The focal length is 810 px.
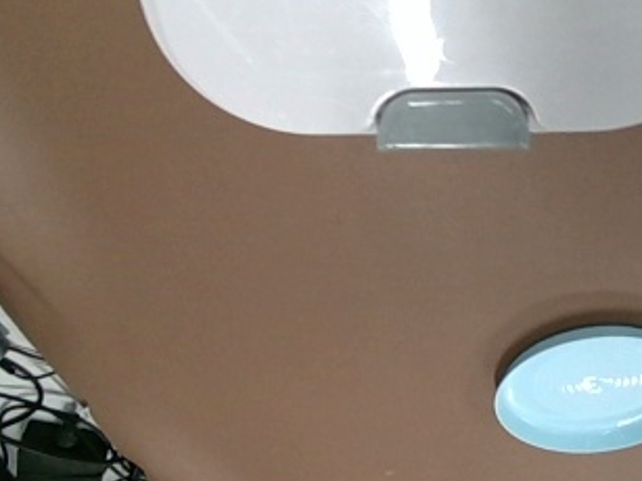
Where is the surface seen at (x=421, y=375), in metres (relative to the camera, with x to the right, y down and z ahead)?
(0.093, 0.124, 0.733)

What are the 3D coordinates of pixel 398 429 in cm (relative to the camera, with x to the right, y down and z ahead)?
(7.8, 18.9, 80.0)

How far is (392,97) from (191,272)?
35.8 centimetres

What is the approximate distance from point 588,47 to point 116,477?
74.1cm

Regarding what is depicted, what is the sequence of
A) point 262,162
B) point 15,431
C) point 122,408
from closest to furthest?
1. point 262,162
2. point 122,408
3. point 15,431

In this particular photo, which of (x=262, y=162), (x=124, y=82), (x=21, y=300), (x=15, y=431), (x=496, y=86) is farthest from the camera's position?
(x=15, y=431)

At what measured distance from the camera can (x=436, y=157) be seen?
0.551m

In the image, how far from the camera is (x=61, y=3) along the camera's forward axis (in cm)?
49.8

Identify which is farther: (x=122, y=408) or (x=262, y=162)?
(x=122, y=408)

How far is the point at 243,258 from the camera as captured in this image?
0.640 m

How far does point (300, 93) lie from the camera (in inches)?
13.34

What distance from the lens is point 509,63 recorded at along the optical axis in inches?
12.61

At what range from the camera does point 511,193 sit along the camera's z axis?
22.36 inches

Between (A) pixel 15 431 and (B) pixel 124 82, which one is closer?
(B) pixel 124 82

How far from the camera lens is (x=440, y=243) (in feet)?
2.003

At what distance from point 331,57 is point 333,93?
17 mm

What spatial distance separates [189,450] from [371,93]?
2.005 feet

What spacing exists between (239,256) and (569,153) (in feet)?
0.859

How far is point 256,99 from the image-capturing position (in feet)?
1.124

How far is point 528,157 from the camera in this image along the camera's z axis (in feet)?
1.783

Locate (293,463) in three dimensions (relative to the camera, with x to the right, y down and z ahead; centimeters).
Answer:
(-2.8, 23.7, 86.1)

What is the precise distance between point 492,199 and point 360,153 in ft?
0.333
